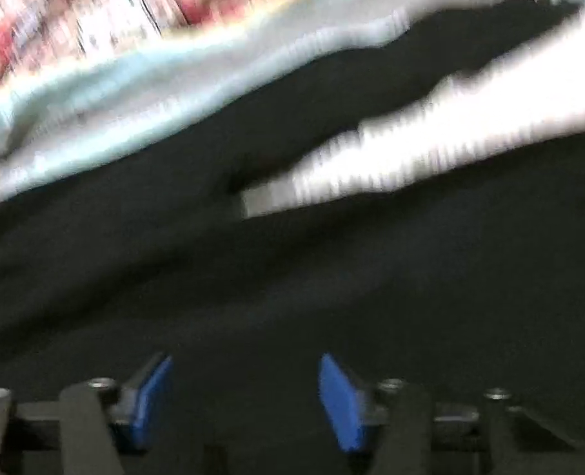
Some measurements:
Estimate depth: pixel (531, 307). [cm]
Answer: It's about 16.3 cm away.
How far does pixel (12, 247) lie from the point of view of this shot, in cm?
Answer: The depth is 38.0 cm.
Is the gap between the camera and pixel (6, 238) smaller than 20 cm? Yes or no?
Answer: no
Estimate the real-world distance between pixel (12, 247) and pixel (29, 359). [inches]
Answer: Estimated: 6.7 in.
